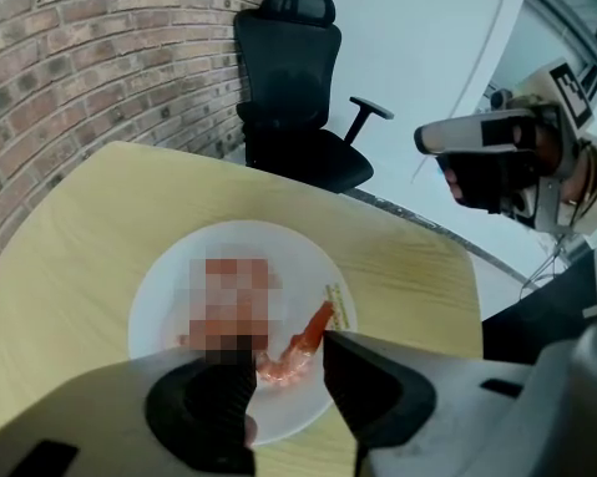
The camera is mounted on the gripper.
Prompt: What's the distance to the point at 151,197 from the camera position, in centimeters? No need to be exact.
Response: The depth is 17 cm.

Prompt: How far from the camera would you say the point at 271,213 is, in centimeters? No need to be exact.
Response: Its depth is about 18 cm.

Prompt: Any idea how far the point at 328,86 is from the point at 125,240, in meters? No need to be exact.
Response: roughly 1.07 m

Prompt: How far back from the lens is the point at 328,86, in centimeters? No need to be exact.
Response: Around 80 cm.

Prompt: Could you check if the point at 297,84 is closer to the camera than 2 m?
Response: Yes

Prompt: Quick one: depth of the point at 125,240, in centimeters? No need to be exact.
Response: It's roughly 14 cm from the lens.

